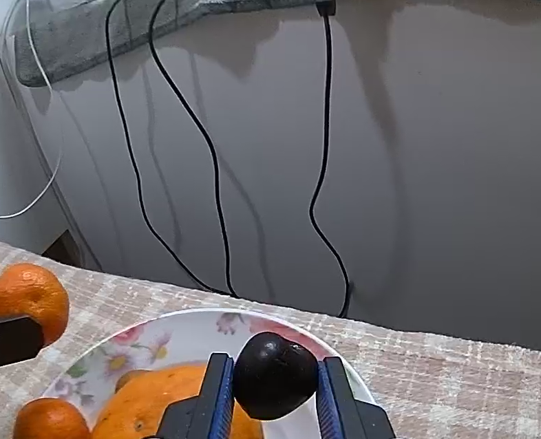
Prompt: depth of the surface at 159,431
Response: 83mm from the camera.

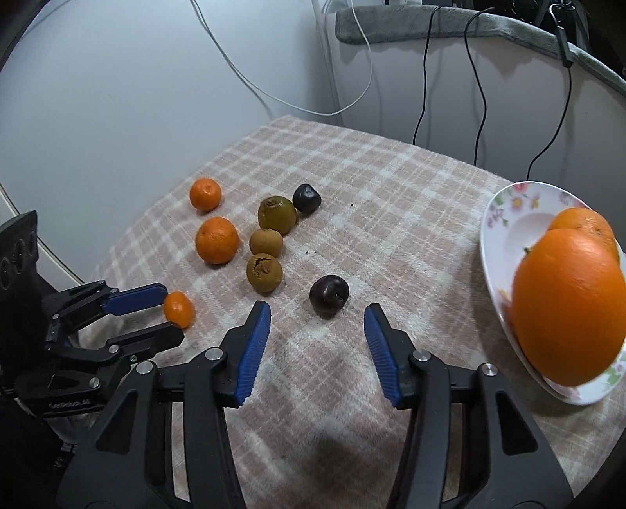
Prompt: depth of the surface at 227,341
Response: 84mm from the camera.

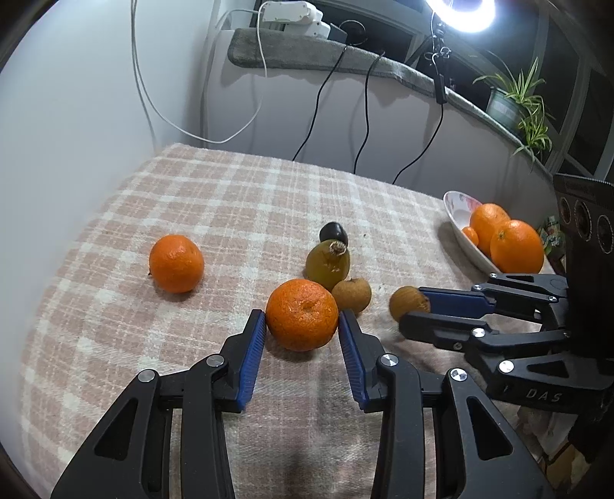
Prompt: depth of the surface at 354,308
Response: 148mm from the camera.

